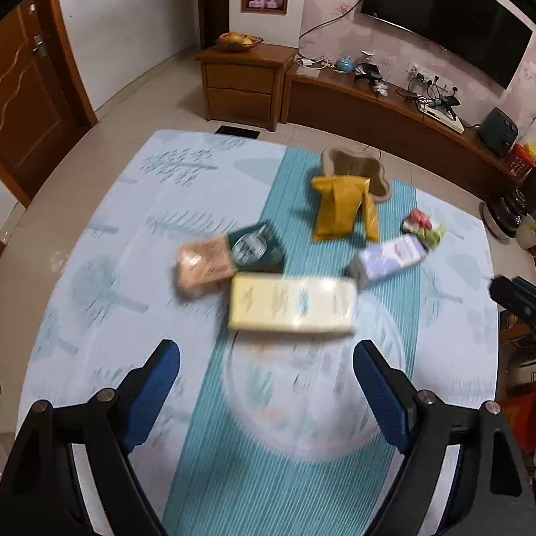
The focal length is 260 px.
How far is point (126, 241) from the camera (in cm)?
29.8
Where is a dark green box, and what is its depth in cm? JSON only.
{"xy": [258, 248], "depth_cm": 26.2}
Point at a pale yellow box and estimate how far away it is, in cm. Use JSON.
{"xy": [291, 303], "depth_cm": 23.3}
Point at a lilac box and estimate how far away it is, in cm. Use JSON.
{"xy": [388, 258], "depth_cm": 26.5}
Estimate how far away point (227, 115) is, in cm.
134.7
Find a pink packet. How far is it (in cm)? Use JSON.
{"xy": [205, 264], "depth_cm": 25.3}
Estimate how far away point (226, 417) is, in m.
0.227
